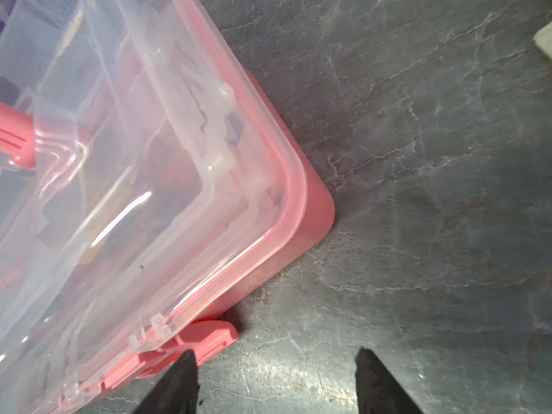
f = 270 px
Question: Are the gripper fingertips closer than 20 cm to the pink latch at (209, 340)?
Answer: Yes.

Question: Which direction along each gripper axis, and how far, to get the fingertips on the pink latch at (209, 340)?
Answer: Left: 4.1 cm, down: 5.4 cm and forward: 5.6 cm.

